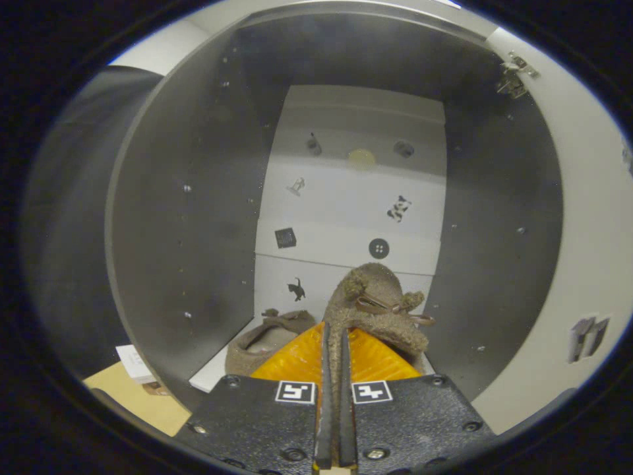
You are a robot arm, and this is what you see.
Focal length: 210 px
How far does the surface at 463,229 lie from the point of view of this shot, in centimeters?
About 27.3 centimeters from the camera.

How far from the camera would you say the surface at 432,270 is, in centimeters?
34.1 centimeters.

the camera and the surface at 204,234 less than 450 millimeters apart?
Yes

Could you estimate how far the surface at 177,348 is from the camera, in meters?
Looks like 0.176 meters.

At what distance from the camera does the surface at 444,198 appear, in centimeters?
About 32.9 centimeters from the camera.

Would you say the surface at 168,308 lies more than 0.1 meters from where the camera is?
Yes

